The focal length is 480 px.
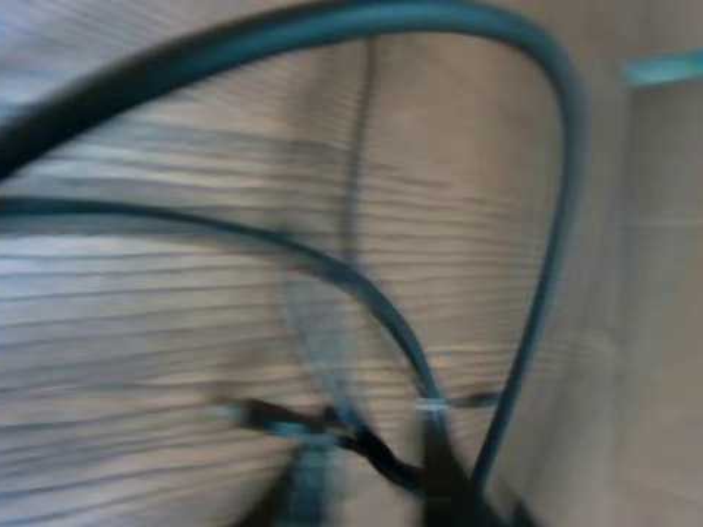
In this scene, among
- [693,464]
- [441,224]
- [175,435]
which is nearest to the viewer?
[175,435]

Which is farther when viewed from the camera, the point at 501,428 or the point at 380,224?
the point at 501,428

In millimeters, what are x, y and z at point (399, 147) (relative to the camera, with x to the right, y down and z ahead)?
(31, -75, 304)

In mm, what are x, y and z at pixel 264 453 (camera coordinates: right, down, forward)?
(-43, 94, 238)

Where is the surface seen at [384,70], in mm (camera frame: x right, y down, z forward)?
(21, -119, 293)

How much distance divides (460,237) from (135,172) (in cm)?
23.9

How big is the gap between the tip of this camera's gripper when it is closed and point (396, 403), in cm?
22.4

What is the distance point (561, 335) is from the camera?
20.10 inches

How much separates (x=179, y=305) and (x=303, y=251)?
0.071m

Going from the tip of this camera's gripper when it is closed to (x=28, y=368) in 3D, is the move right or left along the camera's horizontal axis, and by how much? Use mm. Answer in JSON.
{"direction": "left", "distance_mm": 115}

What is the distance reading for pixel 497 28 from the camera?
15.46 inches

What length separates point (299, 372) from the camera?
0.828 ft

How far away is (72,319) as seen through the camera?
0.178 m

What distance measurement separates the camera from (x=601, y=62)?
0.587 metres

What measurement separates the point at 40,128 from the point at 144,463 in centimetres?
13.2

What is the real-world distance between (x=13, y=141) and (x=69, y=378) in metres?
0.084

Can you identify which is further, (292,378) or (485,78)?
(485,78)

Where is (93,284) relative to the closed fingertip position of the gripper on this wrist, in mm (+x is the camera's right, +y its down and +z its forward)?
(-101, -26, 87)

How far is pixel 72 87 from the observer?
0.175 meters

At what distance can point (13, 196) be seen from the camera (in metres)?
0.164

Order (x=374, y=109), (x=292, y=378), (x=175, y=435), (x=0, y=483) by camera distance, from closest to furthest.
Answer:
(x=0, y=483) → (x=175, y=435) → (x=292, y=378) → (x=374, y=109)

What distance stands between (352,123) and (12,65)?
6.27 inches

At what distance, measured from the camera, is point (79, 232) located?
178mm

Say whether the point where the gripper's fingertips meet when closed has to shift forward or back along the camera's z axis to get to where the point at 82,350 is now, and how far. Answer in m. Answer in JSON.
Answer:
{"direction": "forward", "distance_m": 0.085}

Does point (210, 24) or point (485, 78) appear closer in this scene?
point (210, 24)

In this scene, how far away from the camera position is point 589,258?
57.1 cm

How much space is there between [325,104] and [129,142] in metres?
0.108
